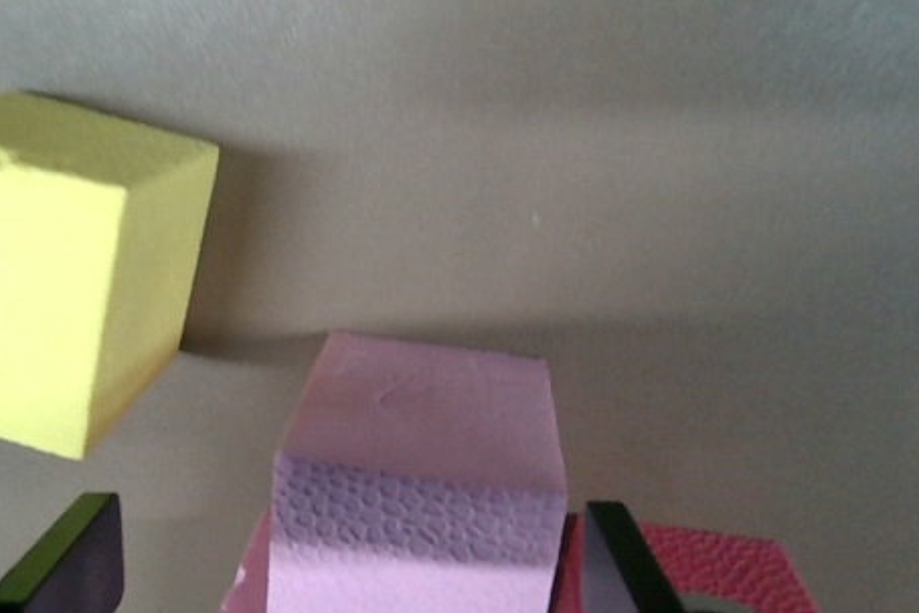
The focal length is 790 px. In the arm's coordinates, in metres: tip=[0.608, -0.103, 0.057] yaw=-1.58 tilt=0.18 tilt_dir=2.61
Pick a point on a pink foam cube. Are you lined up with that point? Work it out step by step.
Pink foam cube: pixel (418, 551)
Where the gripper would land: (353, 541)
Error right in the image ≈ 0.013 m
Error up in the image ≈ -0.001 m
Image right, in the arm's axes = (cos(yaw), sin(yaw)) = (cos(-1.58), sin(-1.58)) = (-0.009, -1.000)
Image up, in the arm's axes = (-sin(yaw), cos(yaw)) = (1.000, -0.009)
Move = error right · image right + error up · image up = 0.013 · (-0.009, -1.000) + (-0.001) · (1.000, -0.009) = (-0.001, -0.013) m
New position = tip + move = (0.608, -0.103) + (-0.001, -0.013) = (0.607, -0.116) m
Distance to move = √((-0.001)² + (-0.013)²) = 0.013 m
Lined up (within 0.02 m)? 0.013 < 0.02, so yes
